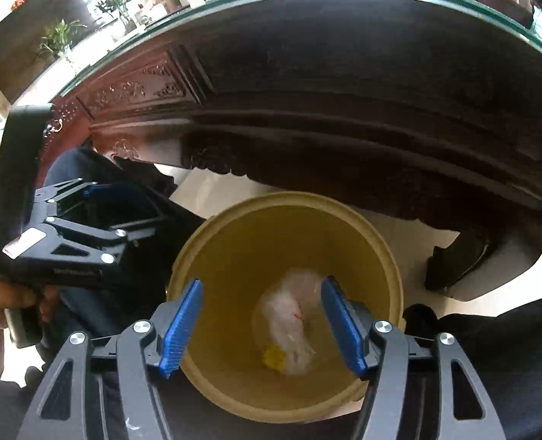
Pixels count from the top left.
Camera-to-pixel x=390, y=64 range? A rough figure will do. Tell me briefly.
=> Maybe 6 inches.
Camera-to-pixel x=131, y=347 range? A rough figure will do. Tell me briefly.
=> Maybe 2 inches.
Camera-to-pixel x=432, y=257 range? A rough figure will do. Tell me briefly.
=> Maybe 17 inches.
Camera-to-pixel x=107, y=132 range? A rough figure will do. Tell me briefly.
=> Maybe 18 inches.
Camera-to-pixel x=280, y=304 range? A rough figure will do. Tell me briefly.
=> Maybe 18 inches.
